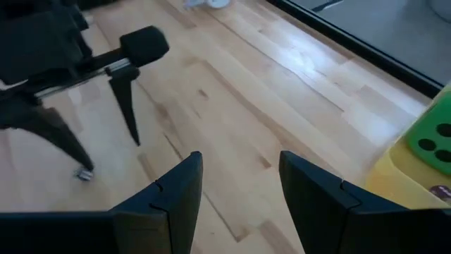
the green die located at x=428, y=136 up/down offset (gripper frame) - 4.7 cm down.
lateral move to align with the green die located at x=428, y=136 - 22.3 cm right.
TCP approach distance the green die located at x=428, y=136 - 14.5 cm.
